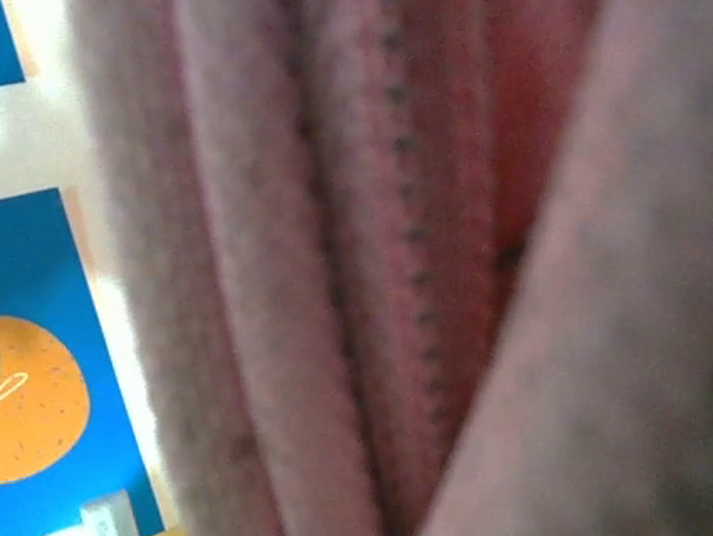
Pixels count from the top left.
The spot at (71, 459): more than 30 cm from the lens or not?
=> yes
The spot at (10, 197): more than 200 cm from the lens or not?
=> no
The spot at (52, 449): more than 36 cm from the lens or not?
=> yes
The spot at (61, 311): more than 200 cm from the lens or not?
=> no
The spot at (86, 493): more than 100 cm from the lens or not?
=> no
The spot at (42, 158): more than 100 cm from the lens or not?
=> no
